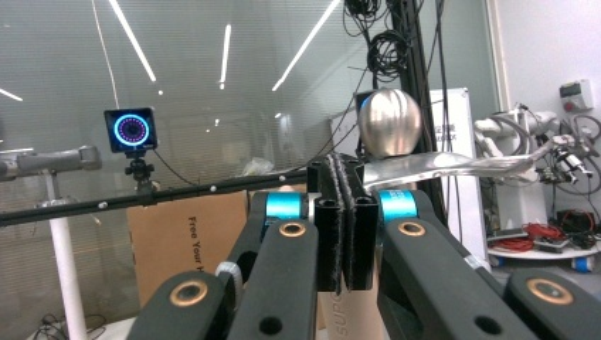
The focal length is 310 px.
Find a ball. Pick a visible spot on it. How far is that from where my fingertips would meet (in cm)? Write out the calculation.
Where the fingertips would meet: at (325, 187), depth: about 11.2 cm
Ball: at (389, 122), depth: about 15.4 cm
Ahead = object depth - fingertip depth = 15.4 - 11.2 = 4.2 cm
Right of the fingertips: about 3.5 cm
Down from the fingertips: about -3.0 cm
Distance = sqrt(ahead^2 + right^2 + down^2) = sqrt(4.2^2 + 3.5^2 + (-3.0)^2) = 6.2 cm
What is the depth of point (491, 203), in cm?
272.4
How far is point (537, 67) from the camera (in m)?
2.896
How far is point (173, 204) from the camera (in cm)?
172.7
